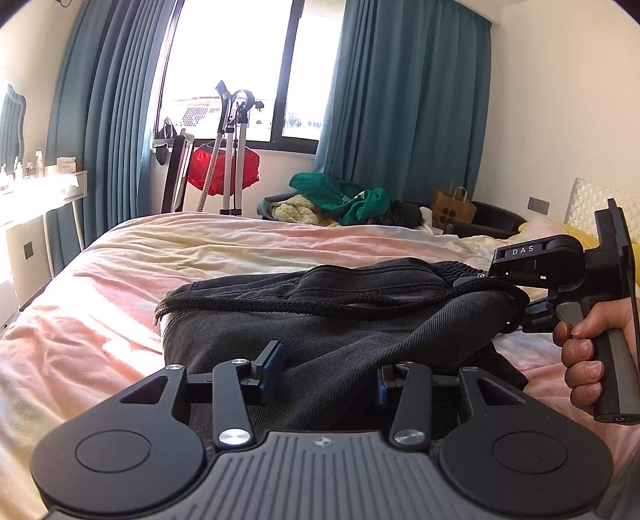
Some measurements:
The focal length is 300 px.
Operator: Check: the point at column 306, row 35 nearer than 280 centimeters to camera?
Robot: Yes
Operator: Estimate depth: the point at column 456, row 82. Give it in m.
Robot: Around 1.767 meters
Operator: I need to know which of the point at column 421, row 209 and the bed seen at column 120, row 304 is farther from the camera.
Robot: The point at column 421, row 209
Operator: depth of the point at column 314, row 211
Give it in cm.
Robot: Around 165.9 centimeters
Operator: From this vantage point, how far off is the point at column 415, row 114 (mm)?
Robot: Around 1762 millimeters
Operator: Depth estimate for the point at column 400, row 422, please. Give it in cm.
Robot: Around 6.7 centimeters
